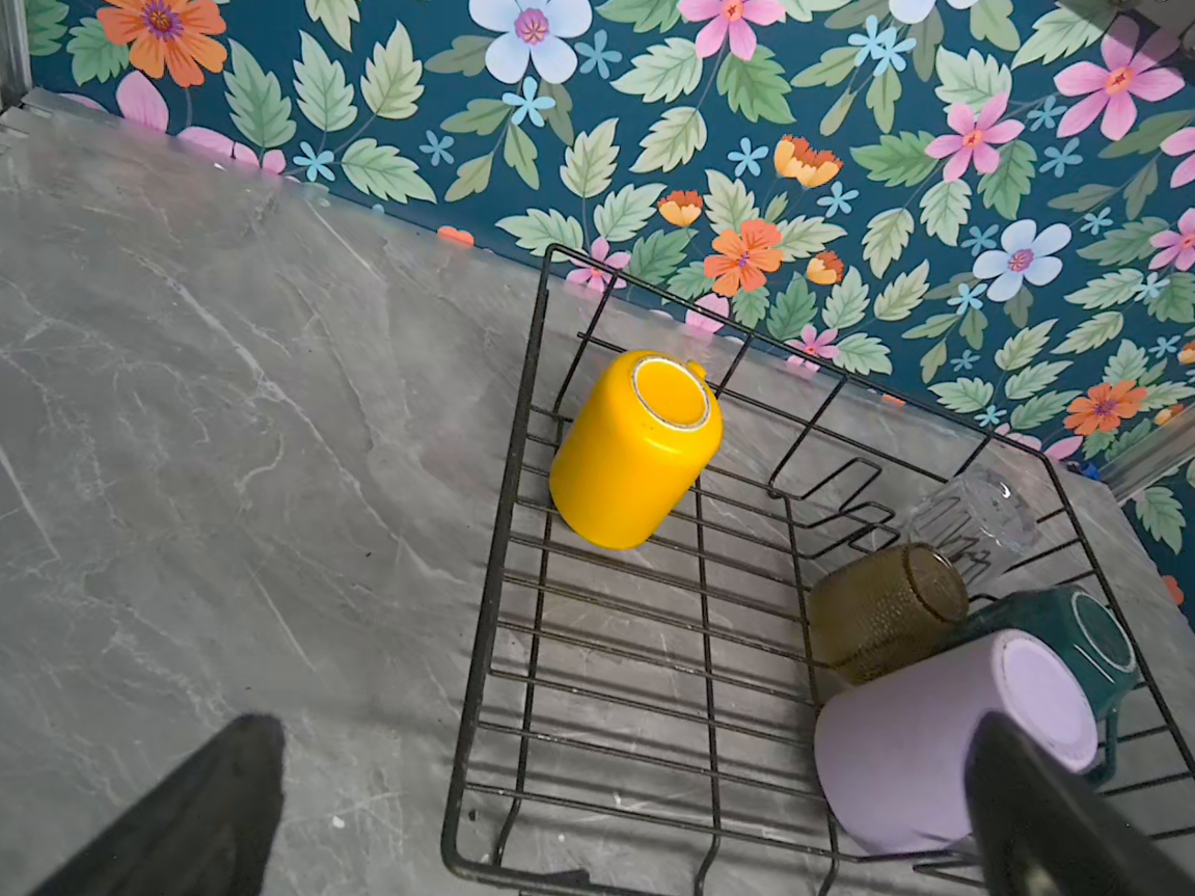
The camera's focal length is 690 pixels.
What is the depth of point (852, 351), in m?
0.743
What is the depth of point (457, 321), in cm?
54.3
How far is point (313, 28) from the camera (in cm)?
51.2
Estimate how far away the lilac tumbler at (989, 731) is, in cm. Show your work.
Actual size: about 14.6 cm
Edges: (826, 796), (1085, 694)
Size in pixels = sqrt((1085 - 826)^2 + (796 - 694)^2) = 278 px
Distance = focal length * actual size / size in pixels = 690 * 14.6 / 278 = 36.2 cm
